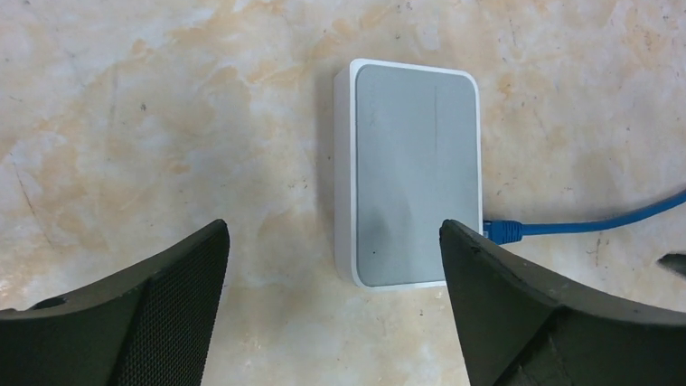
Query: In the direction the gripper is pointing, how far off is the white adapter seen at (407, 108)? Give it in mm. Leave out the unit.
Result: 60
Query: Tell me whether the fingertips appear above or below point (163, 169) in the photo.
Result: below
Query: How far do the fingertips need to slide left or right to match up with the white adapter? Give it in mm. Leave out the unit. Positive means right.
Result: 33
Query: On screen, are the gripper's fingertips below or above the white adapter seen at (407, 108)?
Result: below
